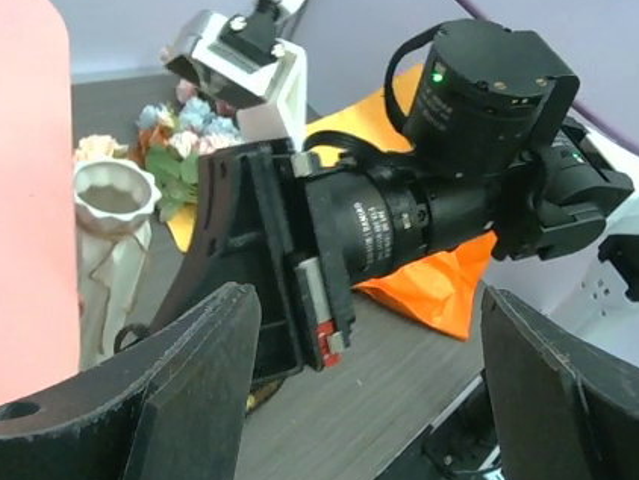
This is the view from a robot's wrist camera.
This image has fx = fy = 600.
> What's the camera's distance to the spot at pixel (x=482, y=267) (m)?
It's roughly 0.980 m from the lens.
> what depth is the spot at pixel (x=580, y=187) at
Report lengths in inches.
The camera is 12.0 in from the spot at pixel (x=580, y=187).
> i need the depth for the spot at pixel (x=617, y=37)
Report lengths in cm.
It's roughly 79.4 cm from the lens.
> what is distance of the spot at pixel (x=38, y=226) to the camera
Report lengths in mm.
Estimated at 287 mm.
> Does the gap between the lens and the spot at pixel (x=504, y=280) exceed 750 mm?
yes
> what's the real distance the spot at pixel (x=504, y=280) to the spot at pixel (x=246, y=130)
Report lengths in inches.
33.6 in or so.
